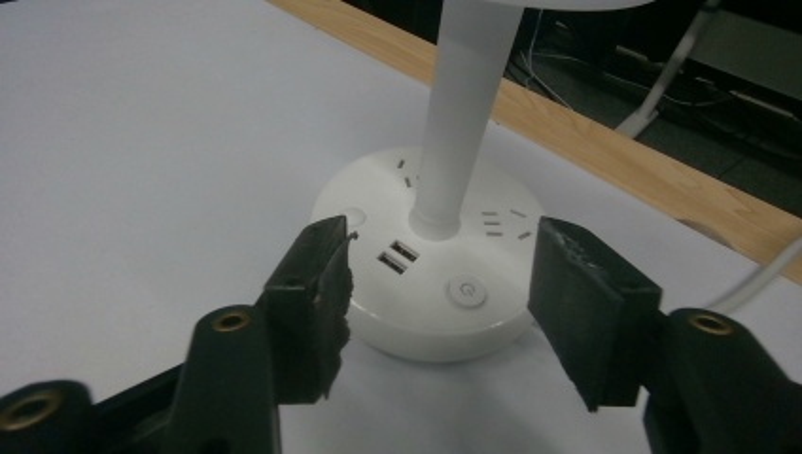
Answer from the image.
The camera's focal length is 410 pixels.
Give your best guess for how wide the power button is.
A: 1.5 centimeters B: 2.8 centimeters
A: 1.5 centimeters
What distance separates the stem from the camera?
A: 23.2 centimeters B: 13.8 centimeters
B: 13.8 centimeters
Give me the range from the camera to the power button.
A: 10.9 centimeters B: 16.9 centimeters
B: 16.9 centimeters
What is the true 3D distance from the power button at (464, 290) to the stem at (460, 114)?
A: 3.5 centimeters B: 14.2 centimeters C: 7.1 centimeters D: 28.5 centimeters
C: 7.1 centimeters
